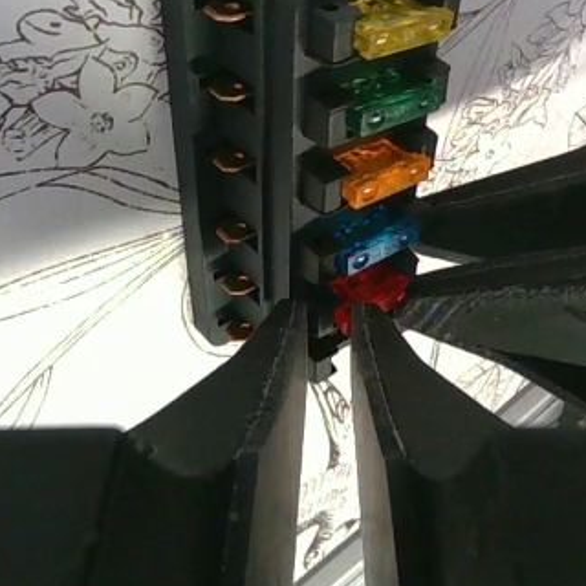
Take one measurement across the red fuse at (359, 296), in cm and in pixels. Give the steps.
True span ≈ 1.6 cm
Edges: (335, 310), (401, 274)
Span in the image = √((401 − 335)² + (310 − 274)²) = 75 px
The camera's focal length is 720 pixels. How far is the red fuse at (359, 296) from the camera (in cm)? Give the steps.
Distance from the camera = focal length × true span / span in the image = 720 × 1.6 / 75 = 15.4 cm
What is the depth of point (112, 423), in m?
0.175
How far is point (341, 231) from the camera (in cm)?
14.3
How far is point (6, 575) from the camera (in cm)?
3.0
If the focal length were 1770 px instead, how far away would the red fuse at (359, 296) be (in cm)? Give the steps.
Distance from the camera = focal length × true span / span in the image = 1770 × 1.6 / 75 = 37.8 cm
